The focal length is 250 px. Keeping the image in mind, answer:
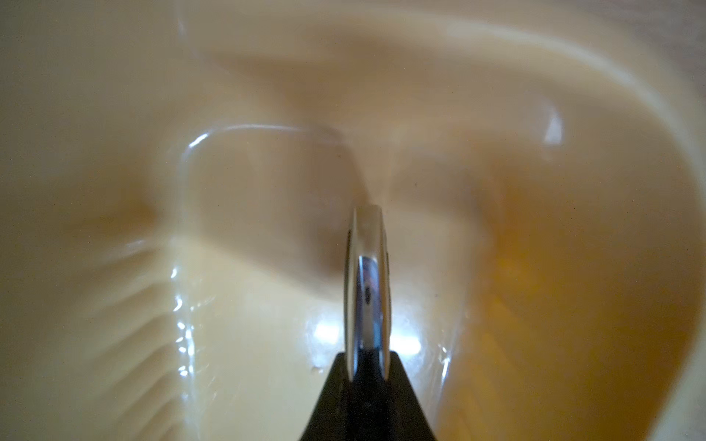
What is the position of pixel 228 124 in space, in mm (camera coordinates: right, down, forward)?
(-50, -35, 93)

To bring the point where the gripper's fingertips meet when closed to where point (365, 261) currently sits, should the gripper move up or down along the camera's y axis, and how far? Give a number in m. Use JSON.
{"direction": "up", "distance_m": 0.039}

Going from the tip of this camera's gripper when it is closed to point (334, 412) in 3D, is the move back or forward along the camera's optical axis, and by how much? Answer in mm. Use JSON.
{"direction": "back", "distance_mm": 30}

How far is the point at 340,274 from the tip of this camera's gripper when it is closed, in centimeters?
3.4

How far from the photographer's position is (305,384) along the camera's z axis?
12.3 cm

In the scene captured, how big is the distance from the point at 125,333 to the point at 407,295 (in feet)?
0.387

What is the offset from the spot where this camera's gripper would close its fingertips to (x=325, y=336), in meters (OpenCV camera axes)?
(-0.017, 0.000, 0.021)

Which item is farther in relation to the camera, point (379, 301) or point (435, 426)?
point (435, 426)

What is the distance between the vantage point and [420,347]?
0.118 m

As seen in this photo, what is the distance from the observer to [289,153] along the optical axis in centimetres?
9.5

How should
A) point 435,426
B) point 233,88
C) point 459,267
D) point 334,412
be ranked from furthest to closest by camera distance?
point 435,426
point 459,267
point 233,88
point 334,412

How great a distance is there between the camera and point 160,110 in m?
0.087

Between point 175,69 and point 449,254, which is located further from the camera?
point 449,254

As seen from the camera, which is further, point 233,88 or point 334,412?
point 233,88

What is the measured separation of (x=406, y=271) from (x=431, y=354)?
0.043 metres

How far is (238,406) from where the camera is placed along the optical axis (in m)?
0.127

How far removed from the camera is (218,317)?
114 mm

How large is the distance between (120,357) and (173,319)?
20 millimetres

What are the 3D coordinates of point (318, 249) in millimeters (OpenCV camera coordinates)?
(-18, 11, 107)

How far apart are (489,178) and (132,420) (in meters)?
0.175

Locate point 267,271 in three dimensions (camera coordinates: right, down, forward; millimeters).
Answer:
(-41, 20, 109)

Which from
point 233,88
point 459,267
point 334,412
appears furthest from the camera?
point 459,267

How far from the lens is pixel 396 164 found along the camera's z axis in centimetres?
9.7

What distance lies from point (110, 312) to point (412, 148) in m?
0.131

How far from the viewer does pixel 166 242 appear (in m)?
0.104

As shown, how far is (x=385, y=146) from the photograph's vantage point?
0.095 m

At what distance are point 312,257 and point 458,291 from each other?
0.067 m
